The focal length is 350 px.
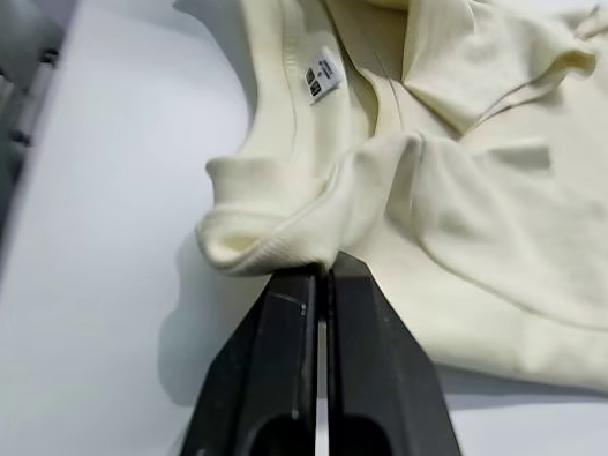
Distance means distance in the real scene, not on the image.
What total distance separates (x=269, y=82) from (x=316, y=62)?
2.4 cm

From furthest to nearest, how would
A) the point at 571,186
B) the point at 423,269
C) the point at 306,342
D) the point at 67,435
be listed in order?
the point at 571,186
the point at 423,269
the point at 67,435
the point at 306,342

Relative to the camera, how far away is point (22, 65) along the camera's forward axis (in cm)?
12.5

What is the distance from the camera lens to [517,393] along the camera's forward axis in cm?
11.9

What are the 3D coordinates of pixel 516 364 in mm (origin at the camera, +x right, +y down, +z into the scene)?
(75, 48, 117)

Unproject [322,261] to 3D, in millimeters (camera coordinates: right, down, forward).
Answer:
(4, 8, 83)

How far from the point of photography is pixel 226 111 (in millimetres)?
134

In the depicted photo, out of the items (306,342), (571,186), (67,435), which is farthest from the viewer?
(571,186)

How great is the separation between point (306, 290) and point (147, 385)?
0.055 metres

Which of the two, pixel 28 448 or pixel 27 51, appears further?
pixel 27 51

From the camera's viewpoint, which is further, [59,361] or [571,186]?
[571,186]

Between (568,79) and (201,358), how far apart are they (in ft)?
0.793

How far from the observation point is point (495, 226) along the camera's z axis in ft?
0.459

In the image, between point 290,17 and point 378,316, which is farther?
point 290,17

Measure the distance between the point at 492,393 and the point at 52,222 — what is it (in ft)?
0.493

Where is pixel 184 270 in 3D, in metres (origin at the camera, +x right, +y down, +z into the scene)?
(-0.035, 0.013, 0.105)

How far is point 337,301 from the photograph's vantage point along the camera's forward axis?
0.071 metres

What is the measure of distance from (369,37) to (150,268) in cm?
13.8

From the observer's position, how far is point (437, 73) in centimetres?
16.3

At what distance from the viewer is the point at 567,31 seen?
20.3 centimetres

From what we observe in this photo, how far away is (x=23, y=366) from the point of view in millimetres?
91

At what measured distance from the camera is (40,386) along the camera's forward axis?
0.296ft

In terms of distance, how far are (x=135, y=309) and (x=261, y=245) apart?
0.044 metres
